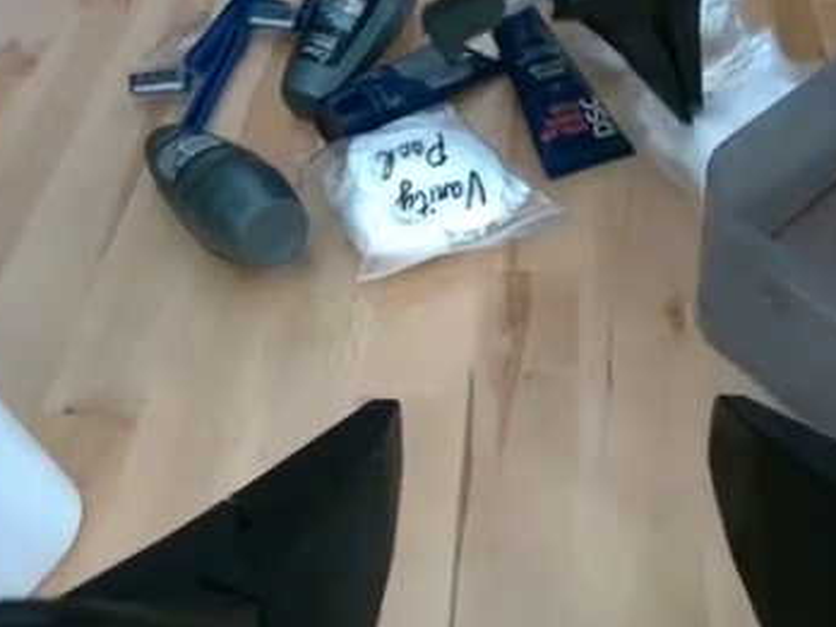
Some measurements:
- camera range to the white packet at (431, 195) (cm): 34.1
